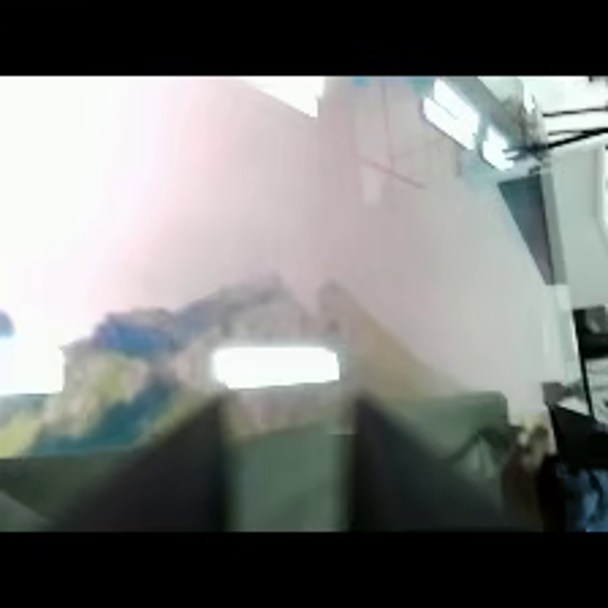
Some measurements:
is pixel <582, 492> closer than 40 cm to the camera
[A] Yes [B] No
[B]
